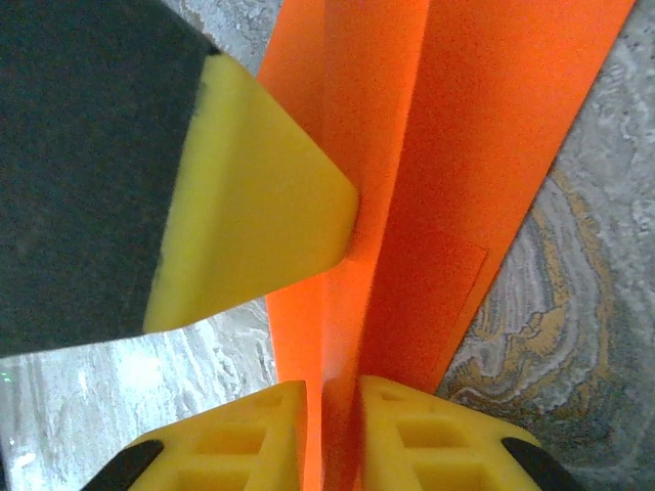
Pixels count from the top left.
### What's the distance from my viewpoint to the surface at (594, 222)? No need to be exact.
approx. 7 cm

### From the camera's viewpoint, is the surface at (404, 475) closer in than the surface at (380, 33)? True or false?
true

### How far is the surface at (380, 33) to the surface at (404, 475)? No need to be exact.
approx. 9 cm

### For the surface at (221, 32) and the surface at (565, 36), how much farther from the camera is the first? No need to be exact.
approx. 8 cm

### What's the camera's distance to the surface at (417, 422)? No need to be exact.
approx. 7 cm

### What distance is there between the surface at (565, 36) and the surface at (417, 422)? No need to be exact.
approx. 8 cm

